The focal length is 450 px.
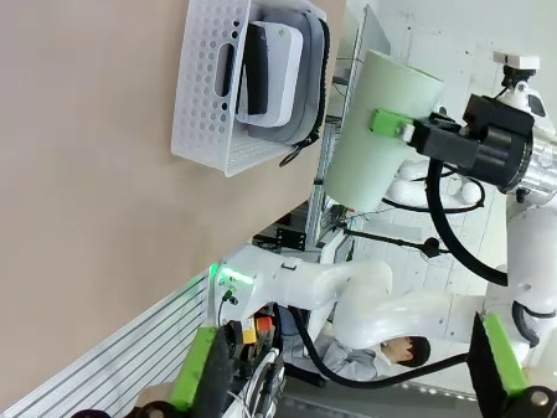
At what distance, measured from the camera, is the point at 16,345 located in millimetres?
309

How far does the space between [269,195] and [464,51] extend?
2.941 meters

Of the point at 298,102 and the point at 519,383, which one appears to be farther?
the point at 298,102

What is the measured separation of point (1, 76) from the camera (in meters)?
0.250

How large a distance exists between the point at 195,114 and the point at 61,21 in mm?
191

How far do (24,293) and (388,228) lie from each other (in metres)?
3.186

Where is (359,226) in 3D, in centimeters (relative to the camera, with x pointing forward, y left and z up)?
(303.3, -55.2, -12.0)

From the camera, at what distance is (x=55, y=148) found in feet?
1.043

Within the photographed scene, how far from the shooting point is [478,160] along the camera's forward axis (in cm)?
39.1

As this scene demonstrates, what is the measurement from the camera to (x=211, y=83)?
1.441ft

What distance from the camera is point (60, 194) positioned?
33.5cm

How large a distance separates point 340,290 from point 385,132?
668mm

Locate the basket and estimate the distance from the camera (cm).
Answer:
[210, 76], 43.7 cm

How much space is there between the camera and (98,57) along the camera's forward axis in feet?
1.102

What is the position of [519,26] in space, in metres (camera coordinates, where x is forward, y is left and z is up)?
(2.884, -1.809, 1.412)

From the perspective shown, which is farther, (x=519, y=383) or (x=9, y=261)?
(x=9, y=261)

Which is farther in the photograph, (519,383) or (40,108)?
(40,108)

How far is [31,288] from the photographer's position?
0.320 m
